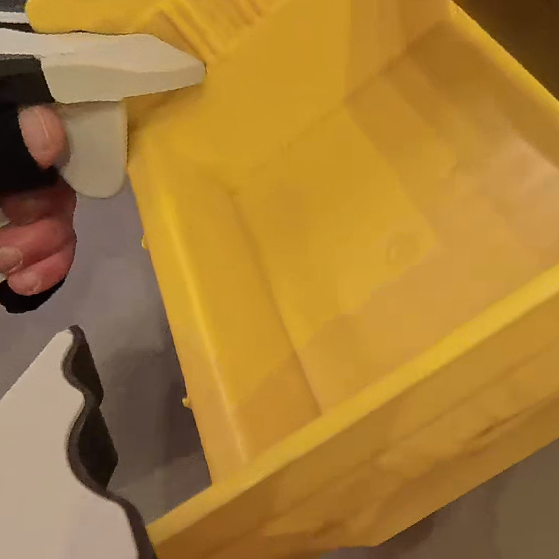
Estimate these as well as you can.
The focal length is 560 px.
Determine whether the spot at 272,111 is positioned at a distance of less than 550 millimetres from the camera. Answer yes or no. Answer: Yes
At what distance from the camera does the spot at 162,150 appear in mm? Answer: 254 millimetres
How far apart are the spot at 395,362 and the spot at 525,106 in real space, point to point in mm? Answer: 108 millimetres
The spot at 525,106 — depth in mm? Answer: 210 millimetres
